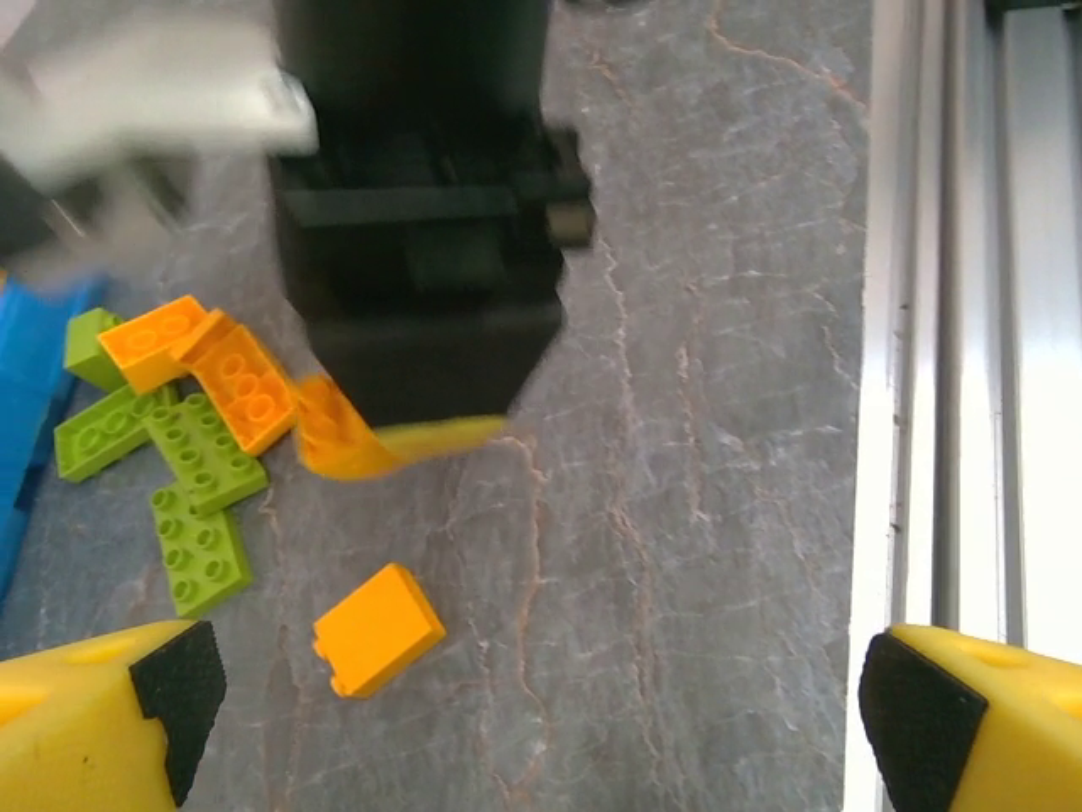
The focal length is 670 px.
Q: Suppose a calibration error shifted a marker from the orange brick at pixel (384, 625) to the green lego at pixel (205, 557). In which direction is the shift, left or right?
A: left
Q: Were the orange brick at pixel (384, 625) swapped with the green brick at pixel (107, 430), would the orange brick at pixel (384, 625) move toward the right side of the frame?
A: no
